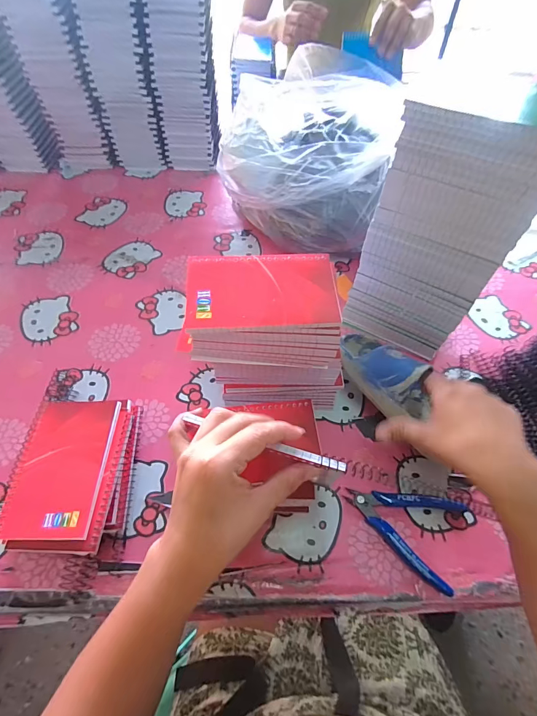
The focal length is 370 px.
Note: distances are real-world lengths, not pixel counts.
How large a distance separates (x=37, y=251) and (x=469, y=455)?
0.662 metres

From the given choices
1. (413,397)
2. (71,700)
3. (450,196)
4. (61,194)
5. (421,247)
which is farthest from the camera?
(61,194)

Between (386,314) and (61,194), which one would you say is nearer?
(386,314)

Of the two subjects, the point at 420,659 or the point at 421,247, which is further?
the point at 420,659

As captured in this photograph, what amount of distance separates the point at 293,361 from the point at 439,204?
197 millimetres

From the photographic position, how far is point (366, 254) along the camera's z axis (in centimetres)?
42.6

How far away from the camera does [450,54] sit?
1.499 meters

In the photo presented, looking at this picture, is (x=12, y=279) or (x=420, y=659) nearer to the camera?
(x=420, y=659)

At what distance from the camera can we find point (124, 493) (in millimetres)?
378

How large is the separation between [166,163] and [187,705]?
2.760 ft

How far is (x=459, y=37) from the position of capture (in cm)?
146.1

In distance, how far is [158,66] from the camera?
59.8 centimetres

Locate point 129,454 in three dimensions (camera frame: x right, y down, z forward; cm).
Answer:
(-14.7, 10.3, 39.6)

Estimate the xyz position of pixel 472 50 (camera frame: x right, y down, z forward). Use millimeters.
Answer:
(819, -1239, 1499)

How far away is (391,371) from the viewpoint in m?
0.406

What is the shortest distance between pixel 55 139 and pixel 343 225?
569 mm

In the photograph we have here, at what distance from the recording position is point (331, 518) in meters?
0.384

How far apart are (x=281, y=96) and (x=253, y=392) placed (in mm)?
448

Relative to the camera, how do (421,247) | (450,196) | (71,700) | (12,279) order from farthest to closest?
(12,279) > (421,247) > (450,196) > (71,700)

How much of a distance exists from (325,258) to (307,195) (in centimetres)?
19.7

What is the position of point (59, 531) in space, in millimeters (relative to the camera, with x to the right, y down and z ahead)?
(-181, 150, 322)

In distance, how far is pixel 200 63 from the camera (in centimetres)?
60.1

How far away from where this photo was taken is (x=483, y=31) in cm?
146.1
